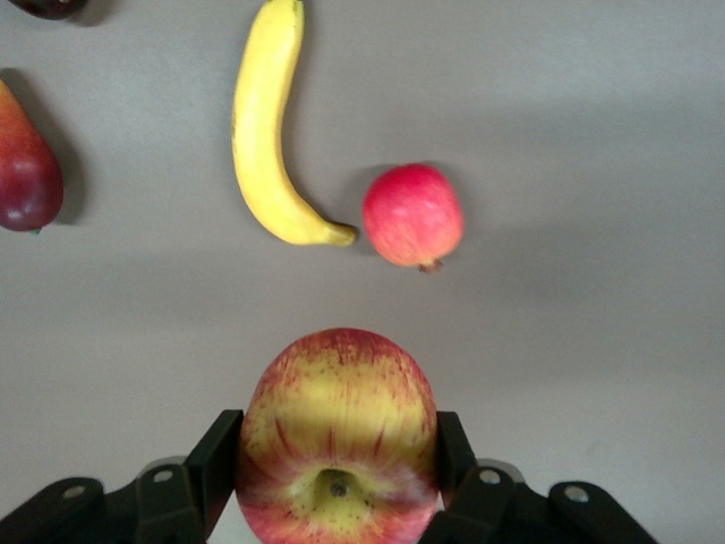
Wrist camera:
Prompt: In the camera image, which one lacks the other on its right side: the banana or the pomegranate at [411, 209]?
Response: The pomegranate

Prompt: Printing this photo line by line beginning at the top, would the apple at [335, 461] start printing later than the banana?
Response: Yes

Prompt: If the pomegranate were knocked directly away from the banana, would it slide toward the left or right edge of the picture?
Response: Right

